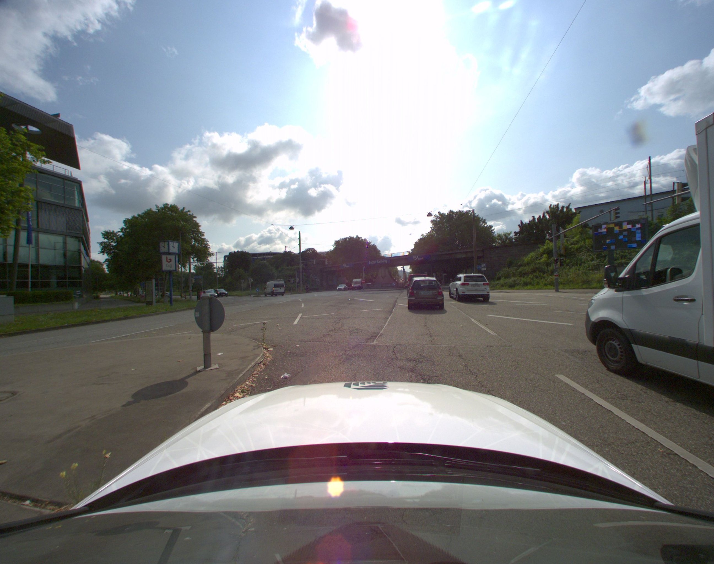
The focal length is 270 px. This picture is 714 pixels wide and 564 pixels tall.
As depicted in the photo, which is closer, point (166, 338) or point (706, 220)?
point (706, 220)

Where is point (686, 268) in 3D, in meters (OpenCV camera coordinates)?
(3.43, -0.12, 2.82)

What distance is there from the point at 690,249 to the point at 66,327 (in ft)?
66.6

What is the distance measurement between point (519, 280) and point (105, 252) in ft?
229

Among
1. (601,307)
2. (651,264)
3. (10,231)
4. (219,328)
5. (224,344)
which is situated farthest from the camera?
(10,231)

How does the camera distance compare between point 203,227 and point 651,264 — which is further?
point 203,227

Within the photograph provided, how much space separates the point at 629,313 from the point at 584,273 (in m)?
0.80

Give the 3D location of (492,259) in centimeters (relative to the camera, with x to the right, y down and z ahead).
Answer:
(2072, -334, 4254)

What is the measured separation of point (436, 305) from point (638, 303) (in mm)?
9933

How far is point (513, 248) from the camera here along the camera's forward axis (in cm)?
4041

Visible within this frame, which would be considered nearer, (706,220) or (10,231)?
(706,220)

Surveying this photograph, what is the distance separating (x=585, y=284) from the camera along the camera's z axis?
13.9ft

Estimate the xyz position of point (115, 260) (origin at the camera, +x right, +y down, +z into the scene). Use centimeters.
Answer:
(-4869, -392, 5264)

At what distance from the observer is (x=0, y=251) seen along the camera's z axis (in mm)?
13510

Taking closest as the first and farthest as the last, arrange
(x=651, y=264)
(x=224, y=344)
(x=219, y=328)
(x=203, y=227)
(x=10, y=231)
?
(x=651, y=264) < (x=224, y=344) < (x=219, y=328) < (x=10, y=231) < (x=203, y=227)

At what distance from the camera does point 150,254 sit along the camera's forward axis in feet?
129

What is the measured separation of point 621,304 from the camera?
154 inches

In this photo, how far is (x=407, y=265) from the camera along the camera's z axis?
62.6 meters

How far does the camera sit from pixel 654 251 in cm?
310

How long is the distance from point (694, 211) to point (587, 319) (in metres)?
2.32

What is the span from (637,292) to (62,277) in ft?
344

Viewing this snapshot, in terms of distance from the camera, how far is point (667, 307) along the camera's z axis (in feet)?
9.92

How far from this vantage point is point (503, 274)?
123 ft
